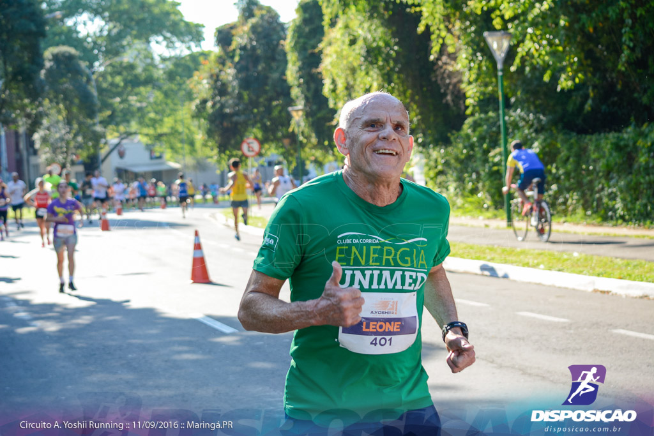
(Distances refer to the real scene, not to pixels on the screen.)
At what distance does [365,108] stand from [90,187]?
26007mm

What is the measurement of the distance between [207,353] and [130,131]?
190 feet

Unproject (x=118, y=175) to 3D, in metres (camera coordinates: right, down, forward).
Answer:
(-21.13, -4.34, 75.38)

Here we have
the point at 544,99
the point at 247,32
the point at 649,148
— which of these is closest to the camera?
the point at 649,148

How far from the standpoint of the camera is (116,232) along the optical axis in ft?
70.3

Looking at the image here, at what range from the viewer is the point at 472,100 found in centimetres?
1855

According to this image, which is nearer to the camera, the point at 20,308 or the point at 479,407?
the point at 479,407

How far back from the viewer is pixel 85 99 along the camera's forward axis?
4591 centimetres

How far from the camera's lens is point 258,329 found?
221cm

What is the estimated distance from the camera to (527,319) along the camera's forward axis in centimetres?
744

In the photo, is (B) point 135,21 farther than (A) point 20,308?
Yes

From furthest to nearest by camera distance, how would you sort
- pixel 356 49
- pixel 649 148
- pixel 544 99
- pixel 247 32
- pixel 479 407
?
pixel 247 32, pixel 356 49, pixel 544 99, pixel 649 148, pixel 479 407

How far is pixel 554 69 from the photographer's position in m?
14.7

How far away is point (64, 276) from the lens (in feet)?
39.3

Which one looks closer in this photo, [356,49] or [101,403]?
[101,403]

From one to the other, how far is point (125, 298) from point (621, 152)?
10.7m

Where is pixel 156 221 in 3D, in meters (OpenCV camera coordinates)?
(-5.79, 0.13, 25.30)

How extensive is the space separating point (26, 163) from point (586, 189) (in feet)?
120

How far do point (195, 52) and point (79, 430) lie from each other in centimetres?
5881

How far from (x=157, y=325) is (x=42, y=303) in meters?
2.56

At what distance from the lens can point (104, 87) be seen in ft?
175

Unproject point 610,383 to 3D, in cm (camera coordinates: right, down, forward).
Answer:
(191, 112, 501)

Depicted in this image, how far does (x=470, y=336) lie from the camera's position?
22.0 feet
